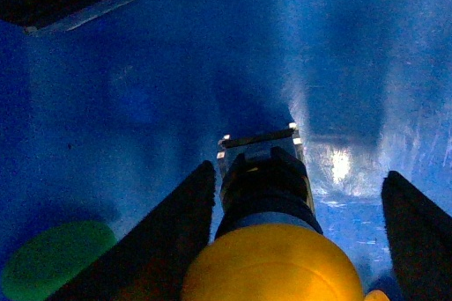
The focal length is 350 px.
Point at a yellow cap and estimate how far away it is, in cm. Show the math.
Pixel: (273, 263)
Endpoints: (192, 264), (351, 264)
Span in the image = 351 - 192 = 159 px
Real span ≈ 3.1 cm
Distance from the camera = focal length * real span / span in the image = 350 * 3.1 / 159 = 6.8 cm
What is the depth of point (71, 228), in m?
0.140
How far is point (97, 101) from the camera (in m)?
0.135
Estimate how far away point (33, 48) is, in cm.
13.0
